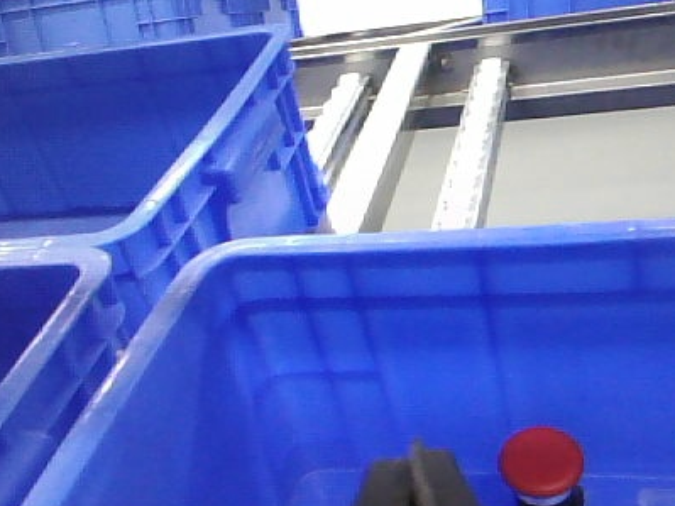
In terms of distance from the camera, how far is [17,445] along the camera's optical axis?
0.356 meters

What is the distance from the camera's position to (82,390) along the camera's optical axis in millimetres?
404

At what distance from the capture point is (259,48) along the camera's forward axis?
71.4 centimetres

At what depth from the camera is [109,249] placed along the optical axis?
45.4 cm

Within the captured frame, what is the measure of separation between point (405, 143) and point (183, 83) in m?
0.241

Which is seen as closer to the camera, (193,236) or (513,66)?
(193,236)

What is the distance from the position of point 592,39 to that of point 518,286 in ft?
2.269

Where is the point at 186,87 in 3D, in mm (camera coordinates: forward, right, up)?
(751, -131, 145)

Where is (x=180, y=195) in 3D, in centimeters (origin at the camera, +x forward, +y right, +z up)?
(50.6, -9.3, 3.4)

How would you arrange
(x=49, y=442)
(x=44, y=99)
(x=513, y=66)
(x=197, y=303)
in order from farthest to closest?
(x=513, y=66) → (x=44, y=99) → (x=197, y=303) → (x=49, y=442)

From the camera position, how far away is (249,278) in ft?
1.377

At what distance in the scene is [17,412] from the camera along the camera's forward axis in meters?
0.356

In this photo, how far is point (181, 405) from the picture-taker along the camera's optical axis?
379mm

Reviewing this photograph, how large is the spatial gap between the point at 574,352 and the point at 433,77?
2.281 ft

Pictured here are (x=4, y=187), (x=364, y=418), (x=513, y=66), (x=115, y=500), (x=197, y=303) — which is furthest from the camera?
(x=513, y=66)

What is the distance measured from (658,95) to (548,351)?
2.167ft

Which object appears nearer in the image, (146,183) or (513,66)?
(146,183)

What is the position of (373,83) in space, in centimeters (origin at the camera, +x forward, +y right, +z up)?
(104.9, 4.5, 21.0)

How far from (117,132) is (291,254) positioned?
1.460ft

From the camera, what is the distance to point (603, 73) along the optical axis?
0.996m

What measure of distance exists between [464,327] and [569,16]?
71.3 cm

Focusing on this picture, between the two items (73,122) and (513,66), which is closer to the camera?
(73,122)

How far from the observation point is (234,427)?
42.7 cm
